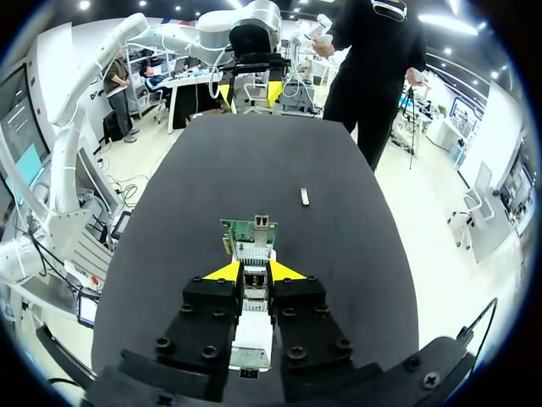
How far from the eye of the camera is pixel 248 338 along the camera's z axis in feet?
0.698

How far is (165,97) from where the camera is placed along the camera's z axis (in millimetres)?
2040

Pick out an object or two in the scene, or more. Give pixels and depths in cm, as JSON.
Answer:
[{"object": "network port", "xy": [262, 222], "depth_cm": 19.0}]

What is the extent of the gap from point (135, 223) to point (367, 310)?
1.757 ft

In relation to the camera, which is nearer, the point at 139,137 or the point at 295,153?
the point at 295,153

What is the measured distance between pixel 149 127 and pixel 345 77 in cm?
286.0

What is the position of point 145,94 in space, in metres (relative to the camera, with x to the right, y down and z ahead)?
(-2.323, -2.080, 2.599)

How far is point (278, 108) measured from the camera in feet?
7.698

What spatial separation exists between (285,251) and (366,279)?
0.171 m

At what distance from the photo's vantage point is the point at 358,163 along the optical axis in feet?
1.642

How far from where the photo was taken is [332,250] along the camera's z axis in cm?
32.0

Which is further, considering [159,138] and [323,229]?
[159,138]

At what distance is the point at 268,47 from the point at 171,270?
1.478ft

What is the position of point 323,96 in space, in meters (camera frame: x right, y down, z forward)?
(1.362, -2.221, 3.294)

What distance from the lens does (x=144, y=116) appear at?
2.735 m

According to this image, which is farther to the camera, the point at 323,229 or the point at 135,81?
the point at 135,81

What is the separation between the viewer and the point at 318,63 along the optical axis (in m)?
3.727

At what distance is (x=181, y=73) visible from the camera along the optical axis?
69.28 inches
